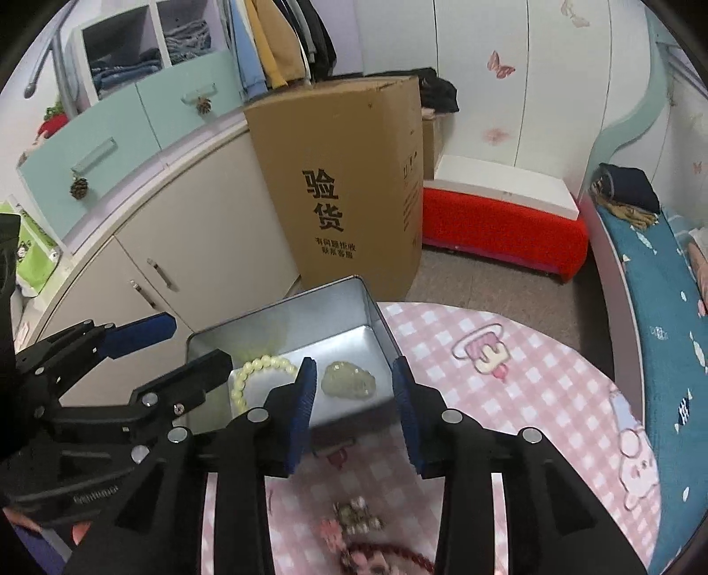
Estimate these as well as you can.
**Please identify which of the point at (433, 499) and the point at (264, 211) is nearest the camera.
A: the point at (433, 499)
B: the point at (264, 211)**
A

**Please identify which of the point at (437, 414) and the point at (290, 322) is nearest the camera.
A: the point at (290, 322)
B: the point at (437, 414)**
B

**Please identify which of the point at (256, 374) and the point at (495, 202) is nearest the camera.
A: the point at (256, 374)
B: the point at (495, 202)**
A

**How far off is the point at (476, 393) from whoever took this picture?
A: 19.1 cm
B: 10.7 cm
C: 34.3 cm**
A

**Roughly how far is the point at (495, 202) from the point at (256, 374) in the actual scene?
A: 203.0 cm
B: 145.0 cm
C: 103.6 cm**
C

